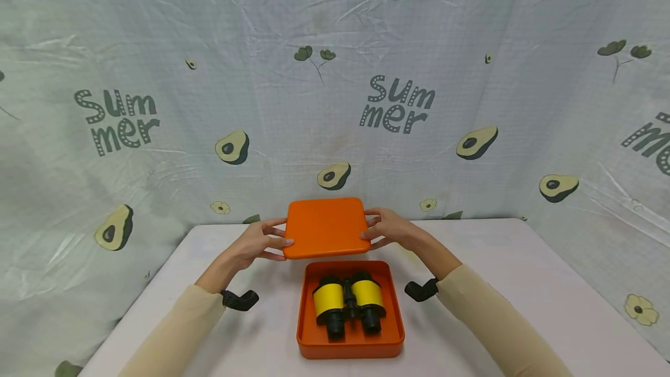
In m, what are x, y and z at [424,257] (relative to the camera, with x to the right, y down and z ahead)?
(0.149, 0.130, 0.430)

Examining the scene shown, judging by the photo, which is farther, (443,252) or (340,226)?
(340,226)

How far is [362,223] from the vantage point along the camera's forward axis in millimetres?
564

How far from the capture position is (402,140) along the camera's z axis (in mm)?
612

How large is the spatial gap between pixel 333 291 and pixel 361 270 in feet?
0.259

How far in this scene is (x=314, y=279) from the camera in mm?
538

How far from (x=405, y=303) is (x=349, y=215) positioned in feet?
0.782

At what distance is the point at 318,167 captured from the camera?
67.3 cm

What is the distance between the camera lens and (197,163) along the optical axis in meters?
0.638

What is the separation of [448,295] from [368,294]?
15.8 cm

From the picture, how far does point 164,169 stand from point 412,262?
656mm

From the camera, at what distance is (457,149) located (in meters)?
0.637

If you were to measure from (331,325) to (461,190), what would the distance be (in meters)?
0.523

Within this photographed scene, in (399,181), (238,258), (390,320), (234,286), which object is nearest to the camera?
(238,258)

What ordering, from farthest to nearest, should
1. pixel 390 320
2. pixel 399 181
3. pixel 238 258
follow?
pixel 399 181
pixel 390 320
pixel 238 258

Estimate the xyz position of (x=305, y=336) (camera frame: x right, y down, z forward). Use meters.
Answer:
(-0.061, 0.306, 0.471)

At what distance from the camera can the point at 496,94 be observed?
0.560 metres

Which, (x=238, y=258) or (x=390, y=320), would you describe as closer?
(x=238, y=258)

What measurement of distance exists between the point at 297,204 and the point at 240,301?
0.258 metres

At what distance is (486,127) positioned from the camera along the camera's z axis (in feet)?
1.982

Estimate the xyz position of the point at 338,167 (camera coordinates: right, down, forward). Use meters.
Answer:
(0.003, -0.063, 0.667)

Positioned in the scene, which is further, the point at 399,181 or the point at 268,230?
the point at 399,181

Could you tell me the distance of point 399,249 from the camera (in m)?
0.639
